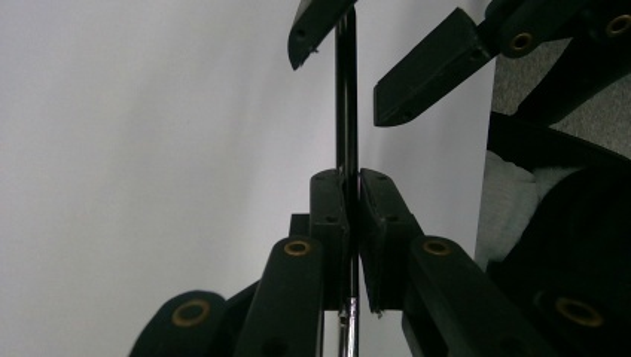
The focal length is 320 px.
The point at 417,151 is zero millimetres above the table.
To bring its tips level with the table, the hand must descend eighty-seven millimetres.
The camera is one hundred ninety-eight millimetres above the table.
